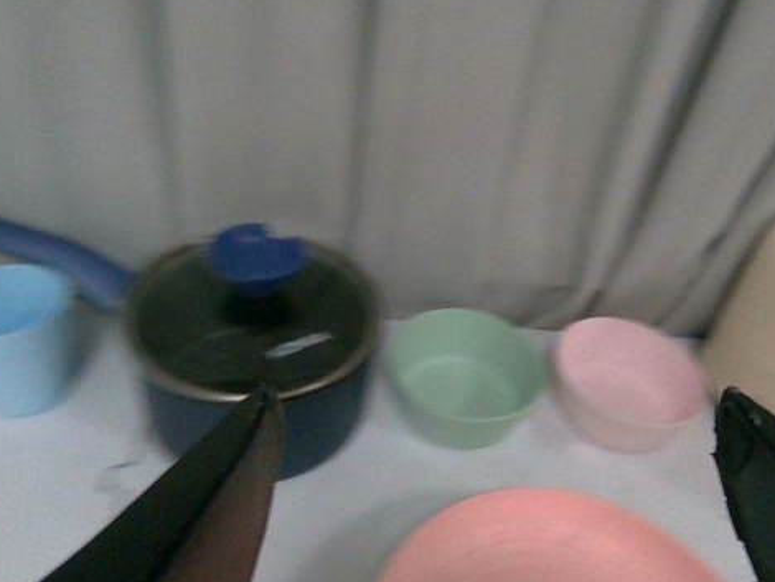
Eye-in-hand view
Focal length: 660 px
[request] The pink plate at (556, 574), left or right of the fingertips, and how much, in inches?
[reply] Right: 2.9 in
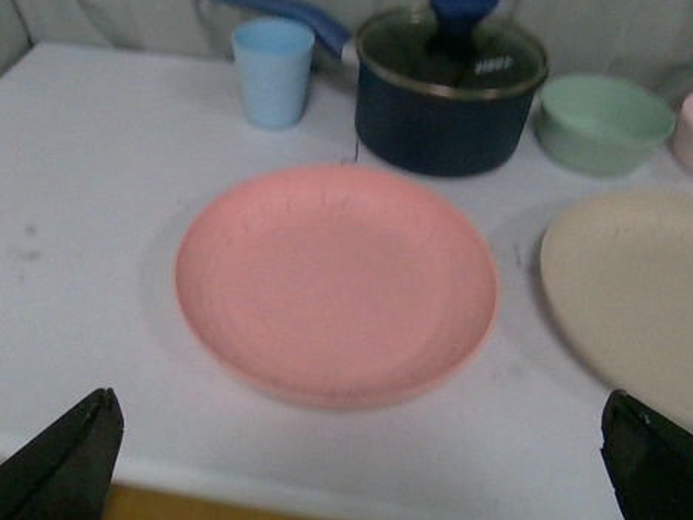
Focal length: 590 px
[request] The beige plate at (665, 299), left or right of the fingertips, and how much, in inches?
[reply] Right: 10.4 in
